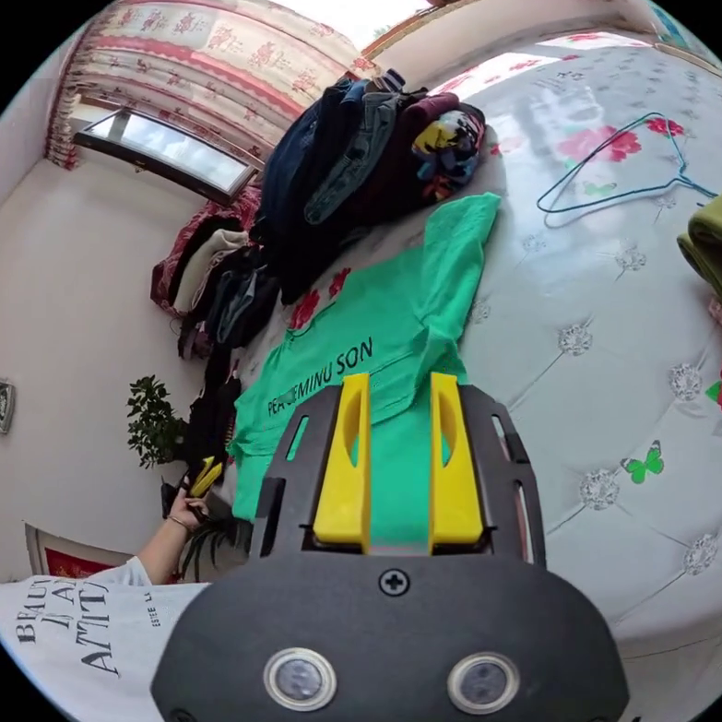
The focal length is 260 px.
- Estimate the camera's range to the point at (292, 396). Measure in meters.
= 0.618
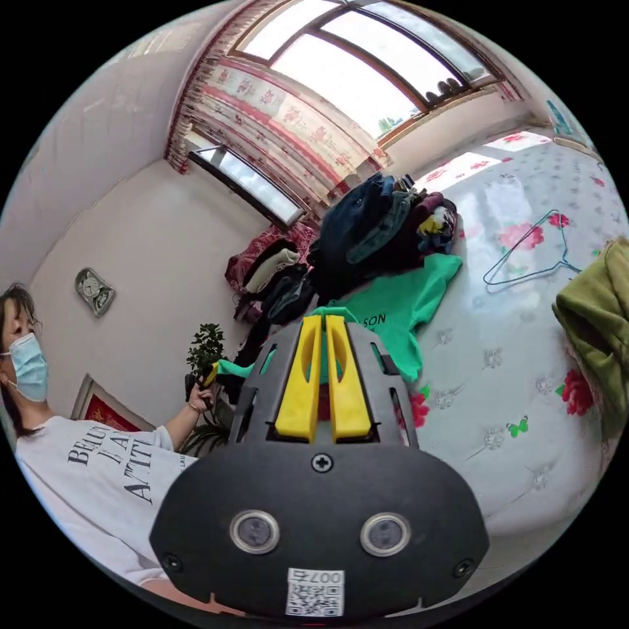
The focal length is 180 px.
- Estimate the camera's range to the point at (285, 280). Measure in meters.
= 1.125
